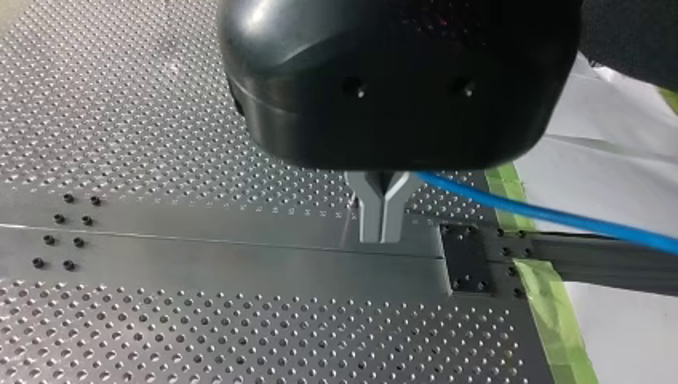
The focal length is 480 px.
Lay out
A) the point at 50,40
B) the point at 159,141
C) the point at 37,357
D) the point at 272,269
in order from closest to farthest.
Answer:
the point at 37,357 → the point at 272,269 → the point at 159,141 → the point at 50,40

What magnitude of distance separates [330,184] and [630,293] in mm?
399

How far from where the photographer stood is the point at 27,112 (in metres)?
0.65

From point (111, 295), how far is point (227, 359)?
0.14 meters

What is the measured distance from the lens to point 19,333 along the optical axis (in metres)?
0.46

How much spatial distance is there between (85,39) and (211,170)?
0.35m

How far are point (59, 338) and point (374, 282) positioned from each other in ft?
1.05

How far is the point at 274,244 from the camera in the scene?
570 millimetres

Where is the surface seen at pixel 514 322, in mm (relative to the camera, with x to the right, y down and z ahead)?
(191, 130, 549)

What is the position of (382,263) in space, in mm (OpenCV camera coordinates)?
(46, 67, 576)

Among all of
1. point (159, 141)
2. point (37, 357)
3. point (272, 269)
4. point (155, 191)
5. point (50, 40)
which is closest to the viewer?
point (37, 357)

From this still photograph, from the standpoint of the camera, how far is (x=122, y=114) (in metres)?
0.67

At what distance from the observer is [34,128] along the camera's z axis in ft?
2.07

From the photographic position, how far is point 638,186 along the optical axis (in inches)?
29.68

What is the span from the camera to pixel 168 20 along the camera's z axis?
0.84 meters

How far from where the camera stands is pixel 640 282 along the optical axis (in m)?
0.63

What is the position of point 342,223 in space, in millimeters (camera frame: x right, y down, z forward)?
(-2, 20, 606)

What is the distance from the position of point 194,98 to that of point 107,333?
37.5 centimetres

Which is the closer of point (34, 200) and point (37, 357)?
point (37, 357)

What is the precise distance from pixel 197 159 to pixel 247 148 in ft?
0.22

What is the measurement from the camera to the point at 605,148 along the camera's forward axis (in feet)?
2.64

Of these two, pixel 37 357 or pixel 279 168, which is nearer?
pixel 37 357
